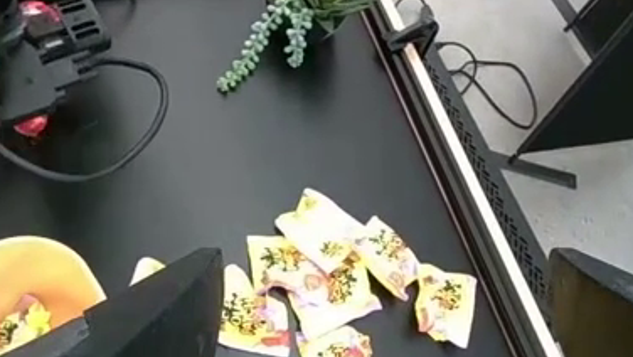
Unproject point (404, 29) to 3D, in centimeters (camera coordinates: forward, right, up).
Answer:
(65.3, 10.7, 17.9)

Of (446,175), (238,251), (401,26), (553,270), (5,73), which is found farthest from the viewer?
(401,26)

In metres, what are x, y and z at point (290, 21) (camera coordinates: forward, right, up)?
(0.605, -0.028, 0.175)

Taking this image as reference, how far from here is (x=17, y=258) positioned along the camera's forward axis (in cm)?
39.0

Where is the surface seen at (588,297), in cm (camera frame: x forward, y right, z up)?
(8.7, 4.5, -1.9)

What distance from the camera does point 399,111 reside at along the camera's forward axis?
63.7cm

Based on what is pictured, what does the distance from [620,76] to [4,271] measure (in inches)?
55.99

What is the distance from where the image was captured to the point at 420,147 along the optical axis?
61.9 centimetres

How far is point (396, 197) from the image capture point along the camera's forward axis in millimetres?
583

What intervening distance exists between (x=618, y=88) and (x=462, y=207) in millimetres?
1081

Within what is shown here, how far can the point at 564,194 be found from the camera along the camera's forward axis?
1643 mm

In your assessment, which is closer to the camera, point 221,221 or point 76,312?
point 76,312

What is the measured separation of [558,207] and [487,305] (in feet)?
3.968

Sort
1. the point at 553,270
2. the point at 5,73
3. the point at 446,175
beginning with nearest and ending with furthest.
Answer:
the point at 553,270 → the point at 5,73 → the point at 446,175

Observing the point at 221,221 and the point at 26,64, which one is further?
the point at 221,221

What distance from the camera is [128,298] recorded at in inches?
3.23

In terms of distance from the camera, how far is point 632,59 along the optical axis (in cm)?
129.5

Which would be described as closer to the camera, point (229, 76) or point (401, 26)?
point (229, 76)

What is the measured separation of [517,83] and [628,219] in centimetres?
55.6

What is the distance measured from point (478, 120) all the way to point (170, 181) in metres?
1.346

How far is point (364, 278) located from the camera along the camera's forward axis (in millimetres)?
515

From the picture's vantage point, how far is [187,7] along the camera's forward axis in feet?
2.139

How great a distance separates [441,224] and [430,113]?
0.132 meters
